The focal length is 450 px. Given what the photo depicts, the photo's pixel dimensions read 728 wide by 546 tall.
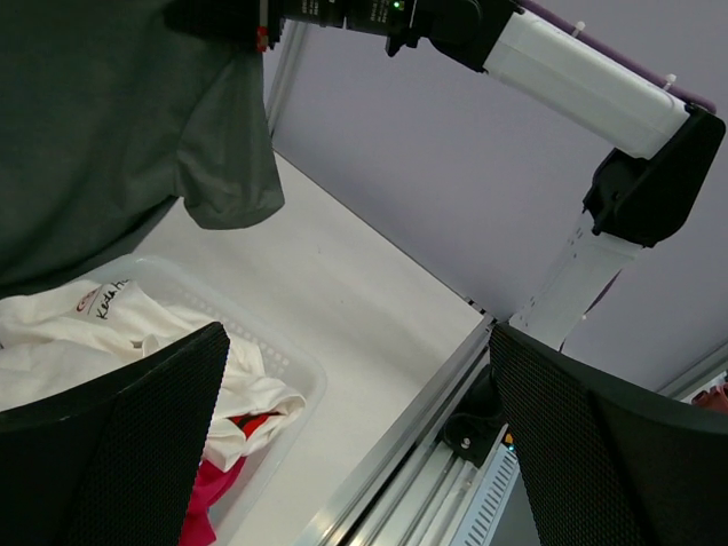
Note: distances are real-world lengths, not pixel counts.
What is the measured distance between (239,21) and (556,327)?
17.92 inches

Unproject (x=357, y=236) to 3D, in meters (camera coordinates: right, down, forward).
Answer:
(-0.013, -0.074, 0.900)

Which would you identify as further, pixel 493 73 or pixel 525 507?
pixel 525 507

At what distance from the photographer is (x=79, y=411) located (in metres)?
0.076

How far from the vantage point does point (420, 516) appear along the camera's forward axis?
50.8 centimetres

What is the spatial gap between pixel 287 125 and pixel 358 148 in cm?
21.0

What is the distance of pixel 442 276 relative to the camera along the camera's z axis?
0.987 metres

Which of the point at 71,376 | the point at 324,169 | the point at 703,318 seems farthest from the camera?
the point at 324,169

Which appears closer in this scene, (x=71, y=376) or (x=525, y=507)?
(x=71, y=376)

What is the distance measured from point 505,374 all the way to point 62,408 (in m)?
0.111

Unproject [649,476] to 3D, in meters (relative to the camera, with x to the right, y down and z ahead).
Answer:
(0.043, 0.031, 0.067)

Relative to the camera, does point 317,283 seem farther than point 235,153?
Yes

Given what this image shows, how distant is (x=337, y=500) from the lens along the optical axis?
48.5 centimetres

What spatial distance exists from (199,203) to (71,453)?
0.454 meters

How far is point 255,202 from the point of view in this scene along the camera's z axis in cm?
47.8

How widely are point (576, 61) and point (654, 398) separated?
36.0cm

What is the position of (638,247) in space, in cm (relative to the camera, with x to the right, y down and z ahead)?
(27.1, -2.5, 43.8)

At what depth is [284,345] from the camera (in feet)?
1.566

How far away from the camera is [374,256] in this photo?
0.869 m

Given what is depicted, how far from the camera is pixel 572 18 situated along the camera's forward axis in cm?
70.3

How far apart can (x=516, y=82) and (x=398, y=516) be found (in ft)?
1.519

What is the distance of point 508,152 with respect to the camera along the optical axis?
32.52 inches

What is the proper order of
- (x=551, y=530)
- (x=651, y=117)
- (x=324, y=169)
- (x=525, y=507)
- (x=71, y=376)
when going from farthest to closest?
(x=324, y=169)
(x=525, y=507)
(x=651, y=117)
(x=71, y=376)
(x=551, y=530)
